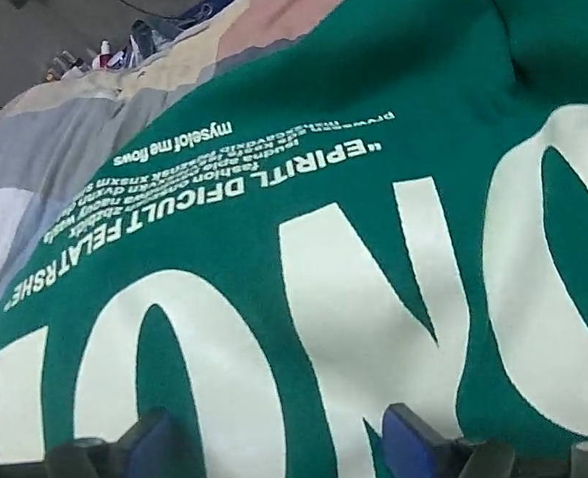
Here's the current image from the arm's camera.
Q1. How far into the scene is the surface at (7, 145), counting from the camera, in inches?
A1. 24.5

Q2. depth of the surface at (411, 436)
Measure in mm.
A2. 105

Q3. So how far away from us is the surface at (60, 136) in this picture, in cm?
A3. 60.9

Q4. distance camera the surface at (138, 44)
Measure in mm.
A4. 1195

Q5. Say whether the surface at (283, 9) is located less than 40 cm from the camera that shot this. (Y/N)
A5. N

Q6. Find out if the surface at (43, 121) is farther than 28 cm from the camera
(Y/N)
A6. Y

